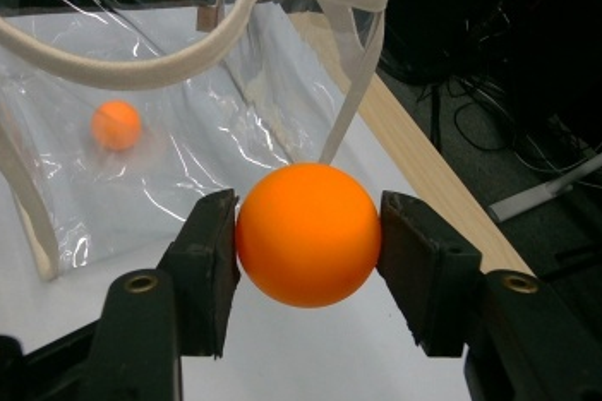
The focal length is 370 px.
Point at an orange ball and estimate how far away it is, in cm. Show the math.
Pixel: (115, 120)
Opposite edges: (99, 143), (134, 108)
Size in the image = sqrt((134 - 99)^2 + (143 - 108)^2) = 49 px
Actual size ≈ 4.3 cm
Depth = focal length * actual size / size in the image = 370 * 4.3 / 49 = 32.5 cm
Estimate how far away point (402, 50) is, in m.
1.544
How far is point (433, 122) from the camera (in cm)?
150.1
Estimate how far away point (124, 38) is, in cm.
37.9
